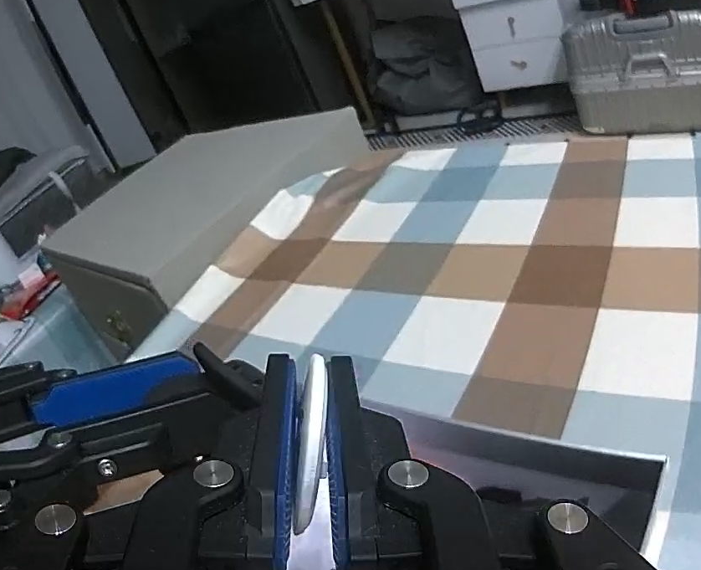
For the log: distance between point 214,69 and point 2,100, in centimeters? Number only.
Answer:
161.5
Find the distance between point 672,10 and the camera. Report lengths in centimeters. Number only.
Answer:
95.7
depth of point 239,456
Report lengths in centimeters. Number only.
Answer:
8.6
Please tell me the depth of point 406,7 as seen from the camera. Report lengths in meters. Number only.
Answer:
1.934
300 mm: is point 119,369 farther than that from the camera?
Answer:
no
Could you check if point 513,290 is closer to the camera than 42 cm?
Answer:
yes
